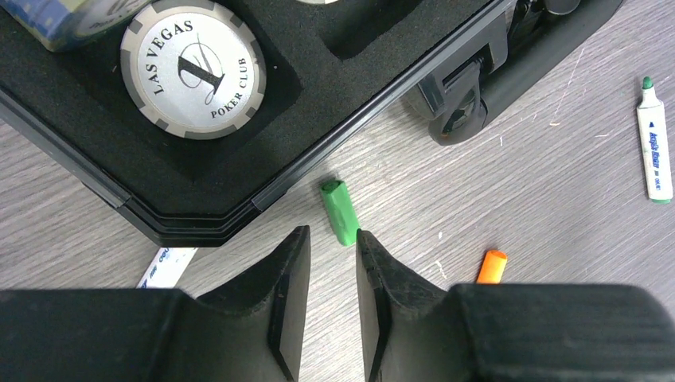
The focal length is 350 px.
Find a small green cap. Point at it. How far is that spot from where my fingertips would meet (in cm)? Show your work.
Where the fingertips would meet: at (331, 234), depth ≈ 14.9 cm
Small green cap: at (338, 204), depth ≈ 15.9 cm
Forward = object depth − fingertip depth = 15.9 − 14.9 = 1.0 cm
Right of the fingertips ≈ 0.3 cm
Down from the fingertips ≈ -1.2 cm
Distance = √(forward² + right² + down²) = √(1.0² + 0.3² + (-1.2)²) = 1.6 cm
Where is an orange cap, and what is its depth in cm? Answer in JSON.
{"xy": [493, 267], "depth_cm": 21.6}
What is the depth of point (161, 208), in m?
0.092
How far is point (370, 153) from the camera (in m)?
0.165
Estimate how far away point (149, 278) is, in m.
0.139
